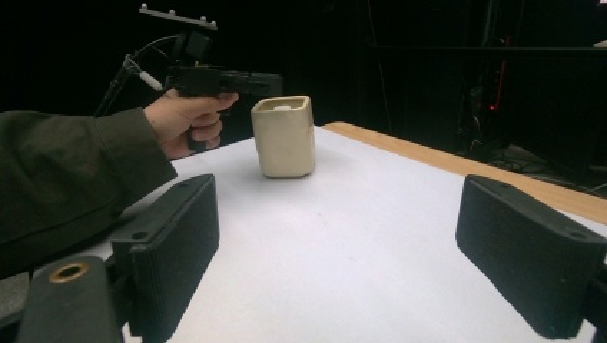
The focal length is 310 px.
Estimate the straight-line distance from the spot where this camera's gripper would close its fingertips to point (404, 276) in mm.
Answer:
207

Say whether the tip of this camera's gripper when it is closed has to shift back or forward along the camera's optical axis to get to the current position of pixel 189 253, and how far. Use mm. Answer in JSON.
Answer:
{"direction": "back", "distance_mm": 34}

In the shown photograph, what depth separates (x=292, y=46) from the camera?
1.24 meters

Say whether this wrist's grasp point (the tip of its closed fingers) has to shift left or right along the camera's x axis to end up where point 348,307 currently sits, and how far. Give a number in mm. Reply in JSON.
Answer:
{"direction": "right", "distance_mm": 28}

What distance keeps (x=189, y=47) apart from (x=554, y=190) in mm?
506

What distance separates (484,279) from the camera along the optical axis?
270mm

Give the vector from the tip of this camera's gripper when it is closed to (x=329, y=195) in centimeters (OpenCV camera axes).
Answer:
(2.7, 2.6, 31.2)

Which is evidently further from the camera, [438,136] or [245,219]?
[438,136]

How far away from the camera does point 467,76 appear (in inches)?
72.65

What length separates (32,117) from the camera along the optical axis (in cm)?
31.5

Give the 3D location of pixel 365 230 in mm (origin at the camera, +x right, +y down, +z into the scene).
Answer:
(69, 66, 346)

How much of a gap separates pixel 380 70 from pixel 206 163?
3.920 ft

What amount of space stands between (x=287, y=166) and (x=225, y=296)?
8.90 inches

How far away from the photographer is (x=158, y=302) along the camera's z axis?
6.5 centimetres

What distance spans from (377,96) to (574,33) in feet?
3.05

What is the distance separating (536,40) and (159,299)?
2.12 meters

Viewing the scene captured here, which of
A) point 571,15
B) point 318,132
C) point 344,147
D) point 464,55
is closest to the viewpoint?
point 344,147

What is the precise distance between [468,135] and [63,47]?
1.92 meters

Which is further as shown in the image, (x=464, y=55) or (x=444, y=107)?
(x=444, y=107)

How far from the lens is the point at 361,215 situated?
1.226 feet

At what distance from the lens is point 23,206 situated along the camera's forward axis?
0.971 feet

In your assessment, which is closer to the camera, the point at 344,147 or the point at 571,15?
the point at 344,147

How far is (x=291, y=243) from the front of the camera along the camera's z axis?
336 millimetres

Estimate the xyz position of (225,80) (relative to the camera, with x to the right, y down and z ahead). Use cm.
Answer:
(-9.1, -10.6, 36.2)

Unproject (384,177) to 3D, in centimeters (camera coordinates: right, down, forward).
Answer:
(11.8, 1.0, 45.3)

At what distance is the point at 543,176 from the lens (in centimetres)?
173.2

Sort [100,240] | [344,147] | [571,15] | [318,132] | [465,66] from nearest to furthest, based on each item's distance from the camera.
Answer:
[100,240] → [344,147] → [318,132] → [571,15] → [465,66]
